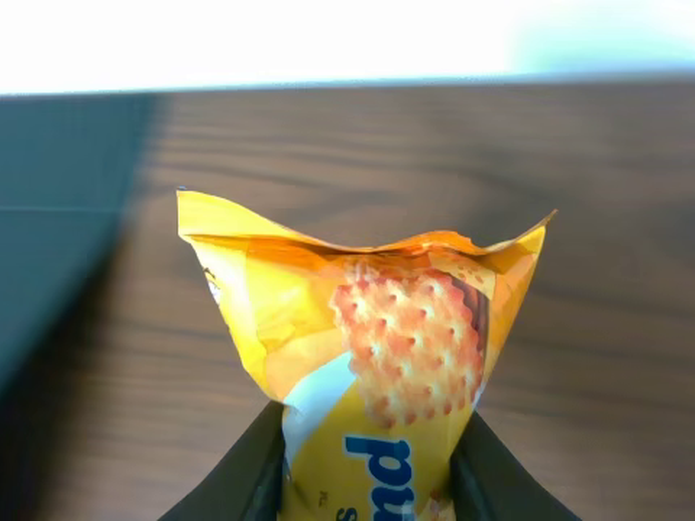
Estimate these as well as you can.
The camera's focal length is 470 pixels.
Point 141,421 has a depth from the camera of 0.217 m.
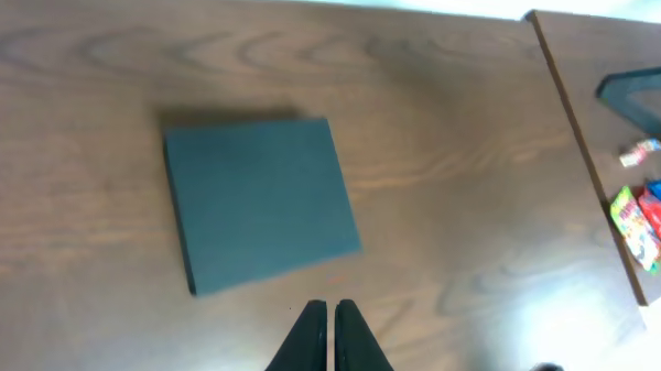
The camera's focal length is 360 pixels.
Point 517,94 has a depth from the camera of 0.831 m.
